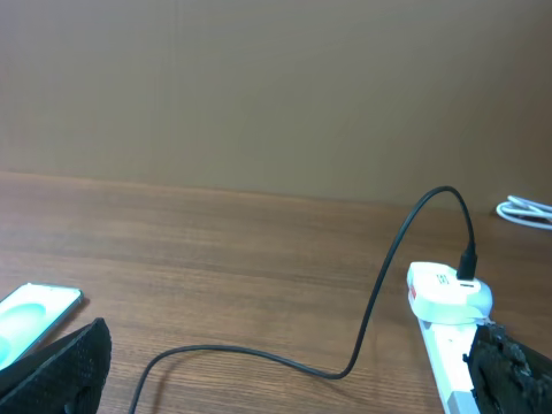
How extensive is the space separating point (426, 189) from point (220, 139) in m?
0.353

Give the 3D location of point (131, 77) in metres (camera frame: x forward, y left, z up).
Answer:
(0.591, 0.226, 0.203)

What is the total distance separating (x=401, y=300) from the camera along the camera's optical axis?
0.402 metres

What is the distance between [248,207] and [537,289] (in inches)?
15.86

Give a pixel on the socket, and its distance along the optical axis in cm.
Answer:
(450, 299), 32.5 cm

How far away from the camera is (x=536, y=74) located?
0.524 m

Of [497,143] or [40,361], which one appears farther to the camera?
[497,143]

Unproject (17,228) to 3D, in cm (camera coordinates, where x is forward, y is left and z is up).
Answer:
(50.8, 34.4, -2.8)

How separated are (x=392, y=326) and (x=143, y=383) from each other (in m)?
0.233

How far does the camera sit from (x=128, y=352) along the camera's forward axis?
32.6 centimetres

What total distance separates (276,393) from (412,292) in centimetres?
15.9

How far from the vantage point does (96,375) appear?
8.9 centimetres

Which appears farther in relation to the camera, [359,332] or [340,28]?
[340,28]

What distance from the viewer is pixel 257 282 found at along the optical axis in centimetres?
42.2

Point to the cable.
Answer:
(369, 308)

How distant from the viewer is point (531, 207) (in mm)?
586

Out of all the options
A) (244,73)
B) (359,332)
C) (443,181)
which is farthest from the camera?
(443,181)

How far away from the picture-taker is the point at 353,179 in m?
0.623

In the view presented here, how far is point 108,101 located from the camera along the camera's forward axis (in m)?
0.611
